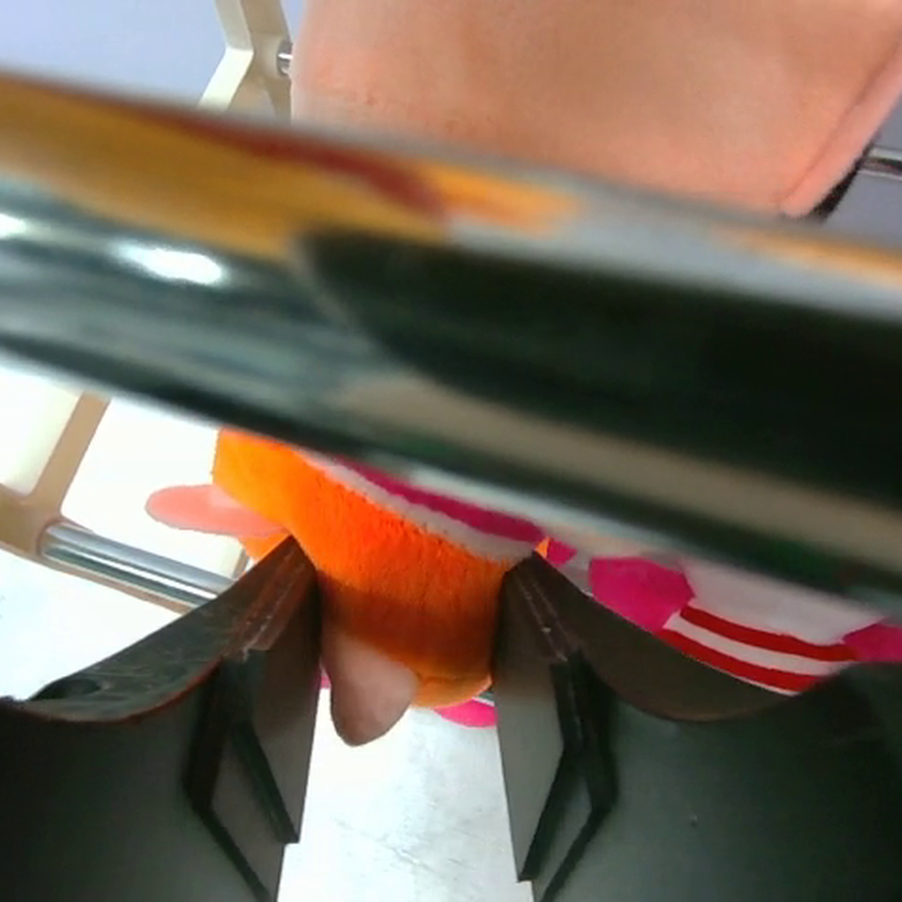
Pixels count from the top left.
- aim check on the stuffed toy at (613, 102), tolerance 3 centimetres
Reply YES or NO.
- NO
